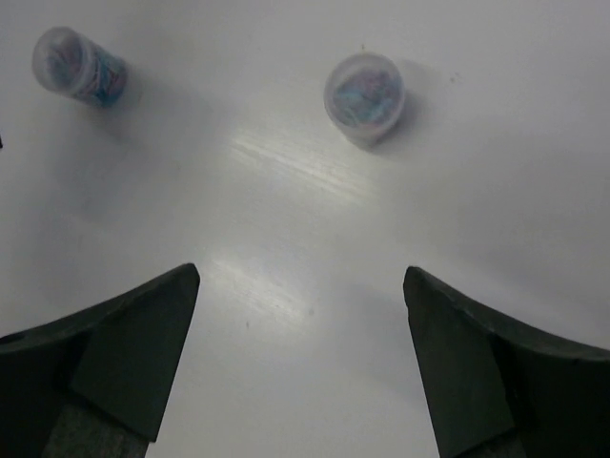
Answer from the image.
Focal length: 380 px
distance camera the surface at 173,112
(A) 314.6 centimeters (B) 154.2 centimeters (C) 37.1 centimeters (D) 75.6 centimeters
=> (C)
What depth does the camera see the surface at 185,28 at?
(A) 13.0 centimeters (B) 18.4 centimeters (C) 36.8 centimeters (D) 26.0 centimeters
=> (C)
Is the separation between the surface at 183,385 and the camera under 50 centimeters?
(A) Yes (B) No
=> (A)
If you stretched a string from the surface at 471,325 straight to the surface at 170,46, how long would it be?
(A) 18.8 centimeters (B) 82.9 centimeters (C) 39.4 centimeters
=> (C)
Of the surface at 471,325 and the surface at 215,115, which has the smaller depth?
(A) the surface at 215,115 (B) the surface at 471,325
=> (B)
